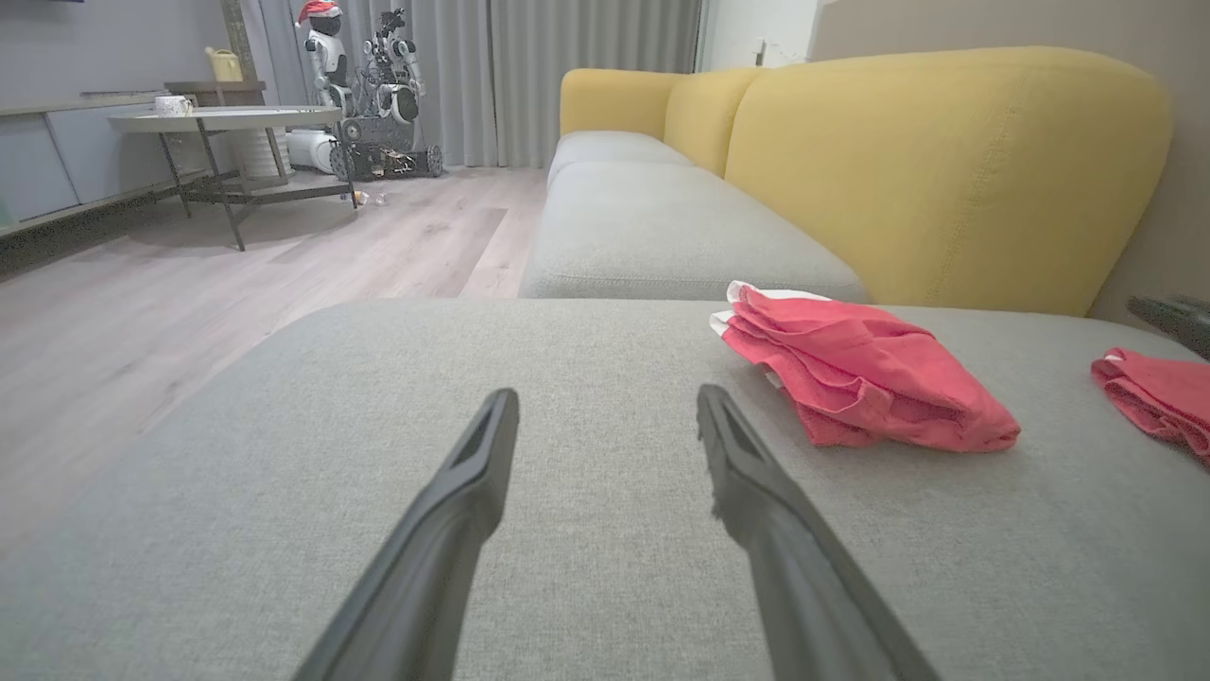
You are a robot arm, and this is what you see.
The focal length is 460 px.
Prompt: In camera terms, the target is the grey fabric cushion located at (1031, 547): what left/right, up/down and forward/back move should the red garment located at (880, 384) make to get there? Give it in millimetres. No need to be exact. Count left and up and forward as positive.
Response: [-70, -89, -31]

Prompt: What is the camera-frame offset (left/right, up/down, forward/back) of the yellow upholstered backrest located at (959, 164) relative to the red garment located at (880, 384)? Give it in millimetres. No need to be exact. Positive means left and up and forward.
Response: [-326, 288, 346]

